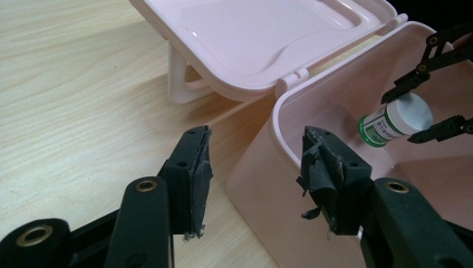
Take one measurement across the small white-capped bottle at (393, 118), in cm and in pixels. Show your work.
Actual span ≈ 3.3 cm
Edges: (386, 105), (402, 136)
Span in the image = √((402 − 386)² + (136 − 105)²) = 35 px
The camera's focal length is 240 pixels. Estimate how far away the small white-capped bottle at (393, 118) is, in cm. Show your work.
Depth = focal length × actual span / span in the image = 240 × 3.3 / 35 = 22.6 cm
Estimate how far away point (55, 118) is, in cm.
21.8
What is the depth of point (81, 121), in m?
0.224
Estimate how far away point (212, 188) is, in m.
0.229
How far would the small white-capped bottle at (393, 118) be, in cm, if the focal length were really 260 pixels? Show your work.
Depth = focal length × actual span / span in the image = 260 × 3.3 / 35 = 24.5 cm
